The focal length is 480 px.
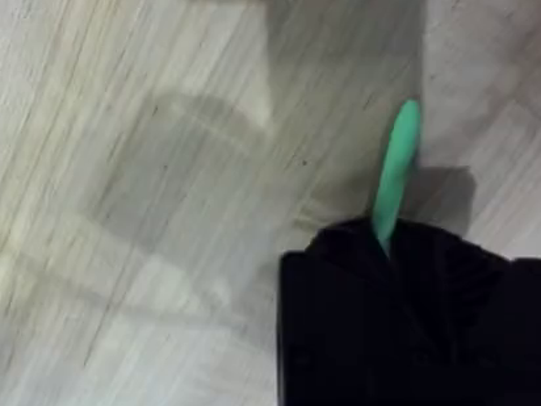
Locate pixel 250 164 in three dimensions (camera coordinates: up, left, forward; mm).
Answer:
(16, 8, 195)

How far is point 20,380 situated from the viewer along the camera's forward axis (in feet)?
0.761

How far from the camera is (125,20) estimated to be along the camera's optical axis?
17.1cm

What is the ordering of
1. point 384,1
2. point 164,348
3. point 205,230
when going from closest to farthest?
1. point 384,1
2. point 205,230
3. point 164,348

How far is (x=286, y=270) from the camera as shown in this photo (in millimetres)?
163

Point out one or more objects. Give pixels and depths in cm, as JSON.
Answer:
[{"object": "bright green pen", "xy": [394, 167], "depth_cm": 19.3}]

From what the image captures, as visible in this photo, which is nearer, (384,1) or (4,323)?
(384,1)

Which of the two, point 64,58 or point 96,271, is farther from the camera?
point 96,271

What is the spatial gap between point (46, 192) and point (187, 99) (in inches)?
2.76

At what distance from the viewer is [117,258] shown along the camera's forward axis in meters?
0.209

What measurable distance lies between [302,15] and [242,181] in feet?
0.225

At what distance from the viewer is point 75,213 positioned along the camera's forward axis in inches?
7.85

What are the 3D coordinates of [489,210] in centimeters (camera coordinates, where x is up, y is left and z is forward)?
(-0.3, -9.6, 21.0)

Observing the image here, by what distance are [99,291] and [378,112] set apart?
14.4cm

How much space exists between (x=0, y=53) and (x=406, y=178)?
162 mm

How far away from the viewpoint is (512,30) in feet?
0.590

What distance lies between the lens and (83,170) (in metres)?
0.192

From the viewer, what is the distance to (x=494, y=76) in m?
0.186
